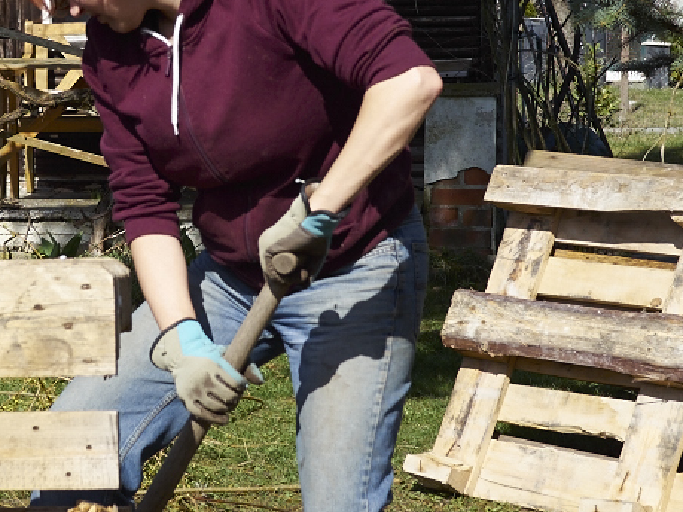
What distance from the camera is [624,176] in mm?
4496

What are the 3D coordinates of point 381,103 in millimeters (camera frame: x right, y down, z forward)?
(63, -243, 2315)

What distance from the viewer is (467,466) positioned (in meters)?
4.47

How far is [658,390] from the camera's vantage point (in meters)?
4.31

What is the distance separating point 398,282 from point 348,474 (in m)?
0.34

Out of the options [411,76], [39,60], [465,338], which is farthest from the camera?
[39,60]

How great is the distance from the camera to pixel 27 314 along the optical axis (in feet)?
8.32

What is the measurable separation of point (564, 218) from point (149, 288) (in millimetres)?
2329

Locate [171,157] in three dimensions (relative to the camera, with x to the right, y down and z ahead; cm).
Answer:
(-31, -18, 261)

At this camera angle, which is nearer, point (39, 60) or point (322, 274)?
point (322, 274)

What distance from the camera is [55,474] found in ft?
8.35

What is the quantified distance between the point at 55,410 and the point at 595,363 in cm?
212

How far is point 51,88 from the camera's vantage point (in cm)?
820

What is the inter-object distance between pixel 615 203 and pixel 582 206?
0.34 feet

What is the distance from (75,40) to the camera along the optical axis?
7737 mm

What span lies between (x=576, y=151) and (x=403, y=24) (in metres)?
5.27

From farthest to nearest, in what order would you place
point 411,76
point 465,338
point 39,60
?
1. point 39,60
2. point 465,338
3. point 411,76

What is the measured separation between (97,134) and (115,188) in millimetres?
5325

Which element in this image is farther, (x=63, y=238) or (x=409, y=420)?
(x=63, y=238)

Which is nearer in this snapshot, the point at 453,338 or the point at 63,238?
the point at 453,338

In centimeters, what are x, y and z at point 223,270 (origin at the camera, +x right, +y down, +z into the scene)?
(-22, 3, 274)

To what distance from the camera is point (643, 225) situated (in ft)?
14.9

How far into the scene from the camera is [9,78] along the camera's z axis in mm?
7541
